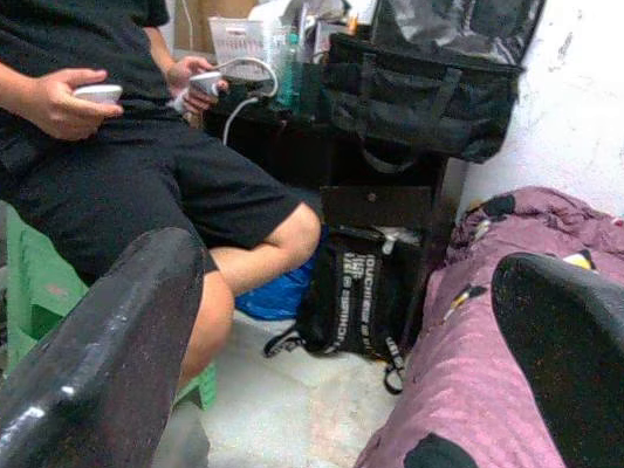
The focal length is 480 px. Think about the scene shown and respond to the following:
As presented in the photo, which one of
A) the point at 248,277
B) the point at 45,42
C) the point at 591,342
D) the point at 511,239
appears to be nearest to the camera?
the point at 591,342

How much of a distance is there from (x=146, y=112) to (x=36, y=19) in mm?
205

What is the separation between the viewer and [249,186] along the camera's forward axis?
925mm

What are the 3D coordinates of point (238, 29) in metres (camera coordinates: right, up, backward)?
(-0.210, 0.583, -1.350)

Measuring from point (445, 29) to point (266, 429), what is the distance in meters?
1.154

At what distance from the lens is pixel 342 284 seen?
128.4 centimetres

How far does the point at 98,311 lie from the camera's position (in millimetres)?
66

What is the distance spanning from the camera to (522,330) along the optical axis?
0.305 ft

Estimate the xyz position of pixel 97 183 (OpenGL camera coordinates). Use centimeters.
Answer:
(-32.1, 7.7, -71.8)

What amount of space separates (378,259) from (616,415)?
3.931ft

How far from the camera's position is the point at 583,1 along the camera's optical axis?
1.176 m

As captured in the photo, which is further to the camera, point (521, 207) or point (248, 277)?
point (521, 207)

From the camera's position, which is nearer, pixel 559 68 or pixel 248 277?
pixel 248 277

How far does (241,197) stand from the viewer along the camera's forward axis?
0.916 meters

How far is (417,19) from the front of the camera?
1.336 metres

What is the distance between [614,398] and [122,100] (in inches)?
33.20

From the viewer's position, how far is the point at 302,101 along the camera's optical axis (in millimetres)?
1311

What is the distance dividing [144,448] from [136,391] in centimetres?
1.3

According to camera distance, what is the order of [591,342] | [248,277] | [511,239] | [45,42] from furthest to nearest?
[511,239] → [248,277] → [45,42] → [591,342]

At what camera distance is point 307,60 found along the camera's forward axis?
132.0 centimetres

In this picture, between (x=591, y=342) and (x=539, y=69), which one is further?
(x=539, y=69)

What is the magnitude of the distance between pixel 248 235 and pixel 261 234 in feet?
0.082

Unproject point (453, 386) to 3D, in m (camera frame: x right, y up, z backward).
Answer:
(0.207, -0.223, -0.686)
